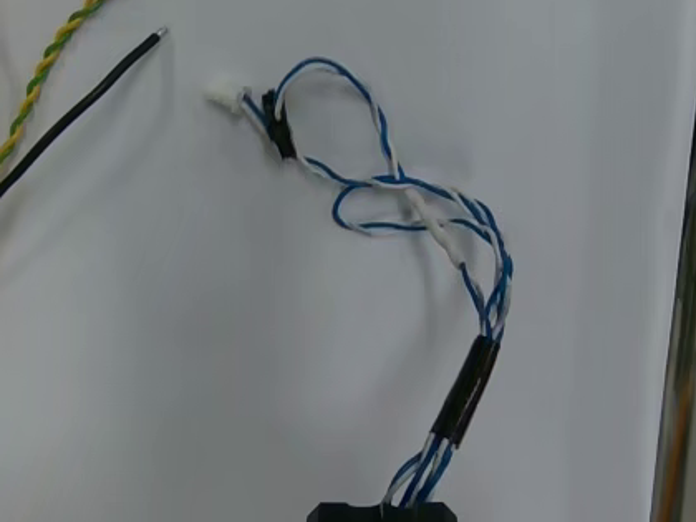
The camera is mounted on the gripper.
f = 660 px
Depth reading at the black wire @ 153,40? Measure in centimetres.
13.4 cm

